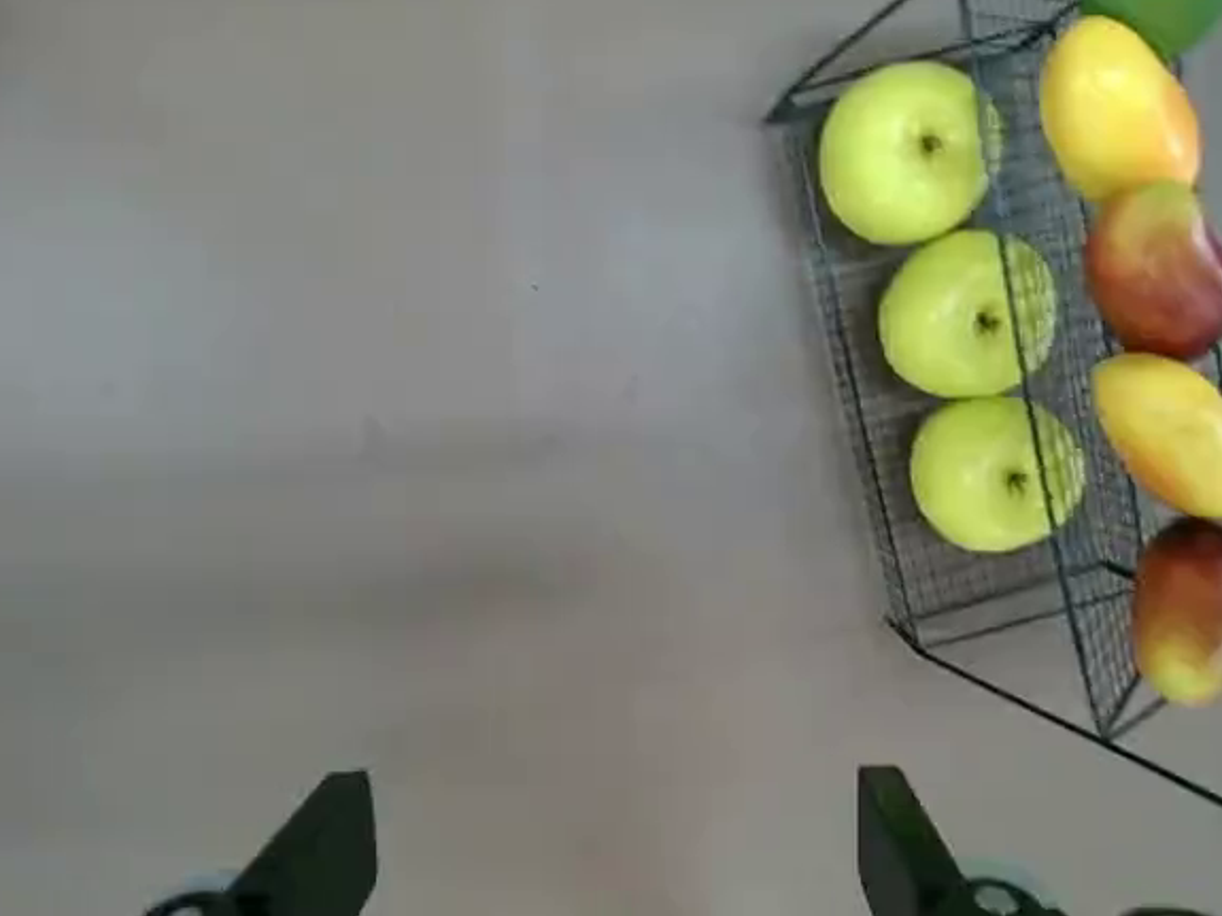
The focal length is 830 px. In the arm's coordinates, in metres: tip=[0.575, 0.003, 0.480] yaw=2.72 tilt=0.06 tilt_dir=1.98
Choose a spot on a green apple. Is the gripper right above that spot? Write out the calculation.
Green apple: pixel (946, 324)
Going straight down, the gripper lands at: (629, 459)
Offset right in the image ≈ 0.203 m
Offset up in the image ≈ 0.095 m
Image right, in the arm's axes = (cos(yaw), sin(yaw)) = (cos(2.72), sin(2.72)) = (-0.912, 0.409)
Image up, in the arm's axes = (-sin(yaw), cos(yaw)) = (-0.409, -0.912)
Move = offset right * image right + offset up * image up = 0.203 * (-0.912, 0.409) + 0.095 * (-0.409, -0.912) = (-0.224, -0.004) m
Target = tip + move = (0.575, 0.003) + (-0.224, -0.004) = (0.351, -0.001) m
Length of the move = sqrt((-0.224)^2 + (-0.004)^2) = 0.224 m
Lined up (within 0.02 m)? 0.224 >= 0.02, so no
